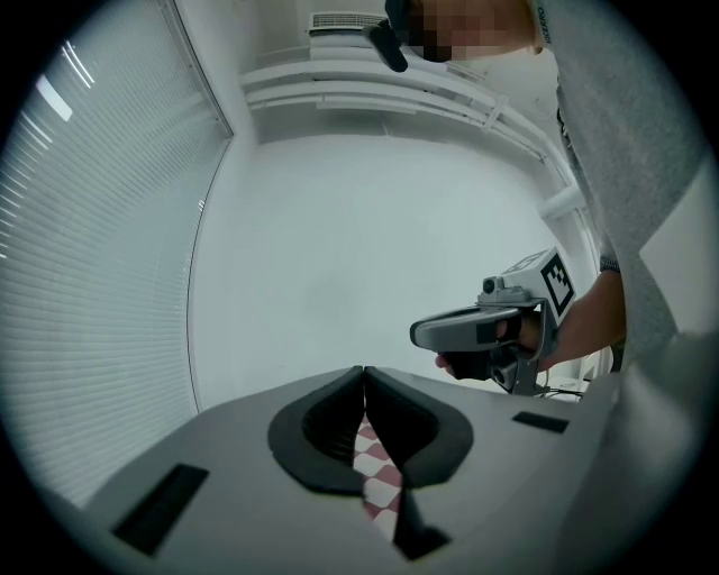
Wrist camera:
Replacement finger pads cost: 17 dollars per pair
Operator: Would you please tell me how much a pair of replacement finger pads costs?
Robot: A pair of replacement finger pads costs 17 dollars.
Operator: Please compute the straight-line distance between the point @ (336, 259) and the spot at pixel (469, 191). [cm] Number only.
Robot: 112
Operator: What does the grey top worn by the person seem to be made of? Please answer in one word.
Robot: Fabric
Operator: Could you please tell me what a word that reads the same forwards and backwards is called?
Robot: A word that reads the same forwards and backwards is called a palindrome.
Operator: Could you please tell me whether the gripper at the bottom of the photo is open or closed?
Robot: The gripper looks closed, with the tips of its black fingers meeting.
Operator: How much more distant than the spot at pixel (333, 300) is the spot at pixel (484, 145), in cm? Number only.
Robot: 44
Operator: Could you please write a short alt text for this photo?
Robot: A fisheye view from a gripper shows a person in a grey top holding a handheld device in a white room.
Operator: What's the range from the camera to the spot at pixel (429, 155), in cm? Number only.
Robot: 110
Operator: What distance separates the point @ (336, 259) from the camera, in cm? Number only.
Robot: 86
